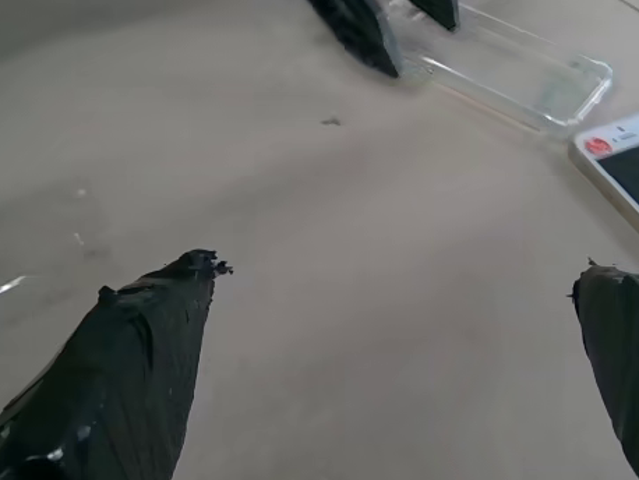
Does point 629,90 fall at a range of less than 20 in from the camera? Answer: yes
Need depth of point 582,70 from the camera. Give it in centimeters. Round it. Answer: 27 cm
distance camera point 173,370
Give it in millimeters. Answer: 82 mm
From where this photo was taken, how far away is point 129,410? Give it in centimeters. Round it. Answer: 7 cm
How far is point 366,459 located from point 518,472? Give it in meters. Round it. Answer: 0.04 m
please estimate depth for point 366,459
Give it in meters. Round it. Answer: 0.16 m
